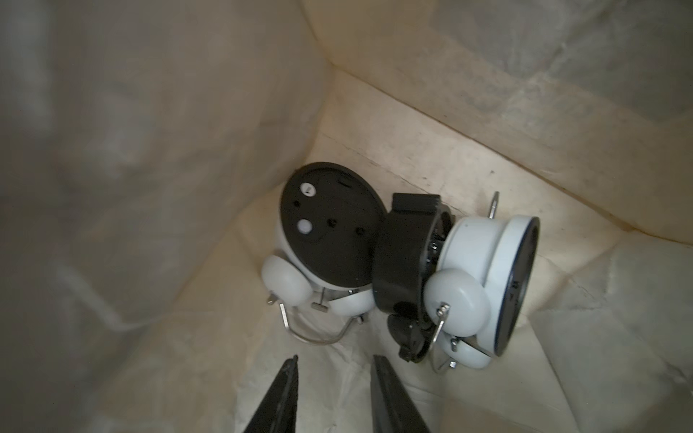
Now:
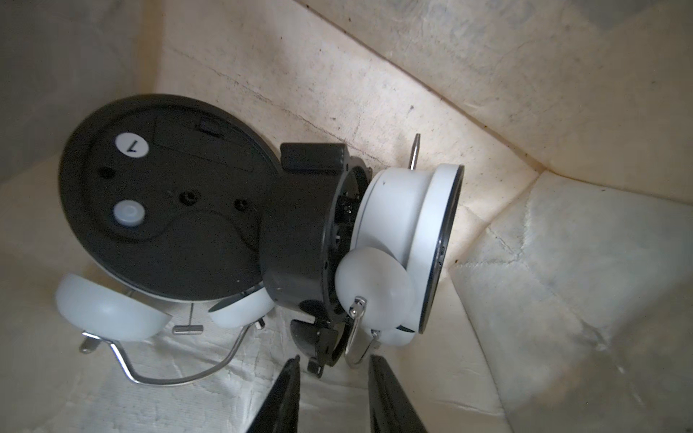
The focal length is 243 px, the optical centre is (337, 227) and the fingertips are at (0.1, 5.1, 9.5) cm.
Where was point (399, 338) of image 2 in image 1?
[475, 360]
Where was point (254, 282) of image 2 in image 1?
[366, 283]
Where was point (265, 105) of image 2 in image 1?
[374, 168]
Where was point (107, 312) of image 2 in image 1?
[286, 280]
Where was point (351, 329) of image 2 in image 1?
[433, 331]
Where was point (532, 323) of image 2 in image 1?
[615, 365]
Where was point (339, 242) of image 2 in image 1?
[428, 264]
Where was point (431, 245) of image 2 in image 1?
[505, 273]
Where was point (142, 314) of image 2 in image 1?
[303, 286]
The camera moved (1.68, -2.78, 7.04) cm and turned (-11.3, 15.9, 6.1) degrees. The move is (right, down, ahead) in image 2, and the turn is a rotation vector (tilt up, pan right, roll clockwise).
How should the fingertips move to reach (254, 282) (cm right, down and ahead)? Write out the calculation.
In image 1: (366, 283)
Lens distortion: small
Corrected for the turn = (366, 283) rotated by (11.3, -15.9, -6.1) degrees = (301, 234)
Disparity in y = 234 − 282 = -48 px
Pixels from centre = 234 − 227 = 7 px
Depth = (focal length × move down − pixels from centre × move ahead) ÷ disparity = (243 × (-2.78) − 7 × 7.04) ÷ (-48) = (-675.54 − 49.28) ÷ (-48) = -724.82 ÷ (-48) = 15.1 cm
Right of the camera ≈ -5.1 cm
Down from the camera ≈ 3.2 cm
Offset = (right, down, depth) − fingertips = (-5.1, 3.2, 15.1) − (0.1, 5.1, 9.5) = (-5.2, -1.9, 5.6) cm
Would closing now pinch that exact spot? no
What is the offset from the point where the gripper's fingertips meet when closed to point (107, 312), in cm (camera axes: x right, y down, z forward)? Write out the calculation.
In image 1: (286, 280)
Lens distortion: small
Corrected for the turn = (286, 280) rotated by (11.3, -15.9, -6.1) degrees = (216, 243)
Disparity in x = 216 − 107 = 109 px
Pixels from centre = 216 − 337 = -121 px
Depth = (focal length × move right − pixels from centre × move ahead) ÷ disparity = (243 × 1.68 − (-121) × 7.04) ÷ 109 = (408.24 − (-851.84)) ÷ 109 = 1260.08 ÷ 109 = 11.6 cm
Right of the camera ≈ -11.0 cm
Down from the camera ≈ 3.8 cm
Offset = (right, down, depth) − fingertips = (-11.0, 3.8, 11.6) − (0.1, 5.1, 9.5) = (-11.1, -1.3, 2.1) cm
Would closing now pinch that exact spot? no
